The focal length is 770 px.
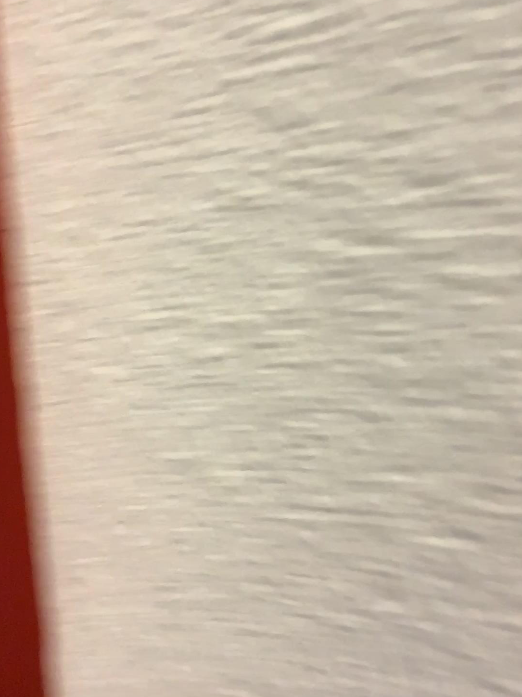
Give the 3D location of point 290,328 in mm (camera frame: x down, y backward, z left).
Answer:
(-6, -217, -8)

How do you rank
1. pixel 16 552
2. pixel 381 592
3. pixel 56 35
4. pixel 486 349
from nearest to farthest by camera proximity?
1. pixel 486 349
2. pixel 381 592
3. pixel 56 35
4. pixel 16 552

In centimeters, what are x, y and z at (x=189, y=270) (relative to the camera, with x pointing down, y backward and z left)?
(-2, -24, 2)

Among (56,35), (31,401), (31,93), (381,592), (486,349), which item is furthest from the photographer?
(31,401)

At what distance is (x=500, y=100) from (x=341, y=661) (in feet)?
0.49

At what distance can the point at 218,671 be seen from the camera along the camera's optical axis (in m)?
0.25

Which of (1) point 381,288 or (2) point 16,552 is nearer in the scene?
(1) point 381,288

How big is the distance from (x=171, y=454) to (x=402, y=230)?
0.38 ft

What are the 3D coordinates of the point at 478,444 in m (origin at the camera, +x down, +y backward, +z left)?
(0.02, -0.18, -0.05)

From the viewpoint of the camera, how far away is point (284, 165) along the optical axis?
8.3 inches

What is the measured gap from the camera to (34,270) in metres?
0.31

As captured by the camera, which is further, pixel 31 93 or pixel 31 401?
pixel 31 401

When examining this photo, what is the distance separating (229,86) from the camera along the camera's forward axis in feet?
0.69

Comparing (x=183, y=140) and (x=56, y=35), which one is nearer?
(x=183, y=140)

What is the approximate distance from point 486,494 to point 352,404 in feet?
0.14

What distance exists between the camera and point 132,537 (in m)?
0.30

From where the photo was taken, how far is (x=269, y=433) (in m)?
0.22

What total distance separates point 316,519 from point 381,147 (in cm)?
10

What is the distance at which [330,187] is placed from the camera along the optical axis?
20cm

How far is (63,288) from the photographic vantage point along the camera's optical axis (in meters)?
0.29

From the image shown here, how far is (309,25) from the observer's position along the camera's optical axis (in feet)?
0.65

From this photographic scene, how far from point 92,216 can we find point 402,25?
13 centimetres

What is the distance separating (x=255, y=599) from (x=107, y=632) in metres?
0.10
